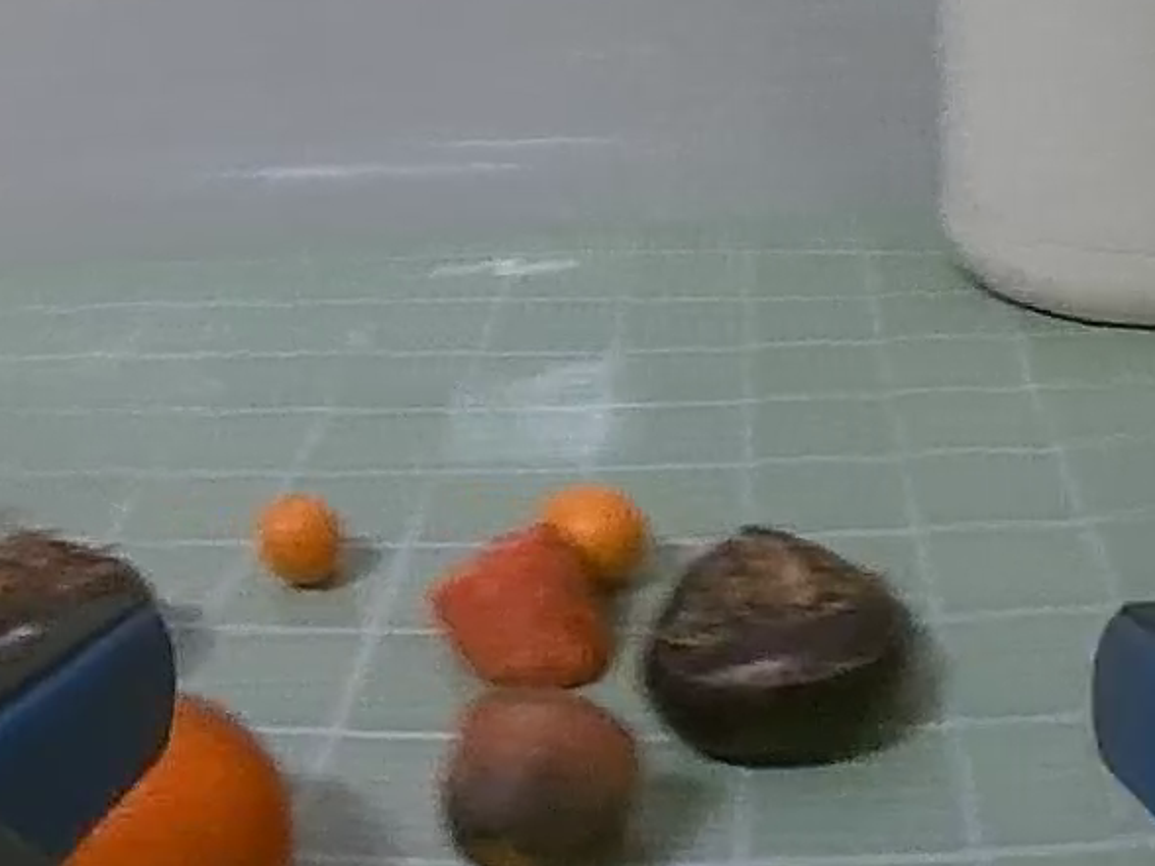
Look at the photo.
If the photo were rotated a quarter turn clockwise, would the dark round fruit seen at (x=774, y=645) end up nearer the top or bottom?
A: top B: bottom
B
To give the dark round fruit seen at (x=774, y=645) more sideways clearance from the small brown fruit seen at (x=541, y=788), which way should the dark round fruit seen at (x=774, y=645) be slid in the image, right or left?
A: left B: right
B
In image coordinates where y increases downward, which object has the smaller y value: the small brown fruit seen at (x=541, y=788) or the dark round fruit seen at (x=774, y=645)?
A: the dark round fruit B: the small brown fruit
A
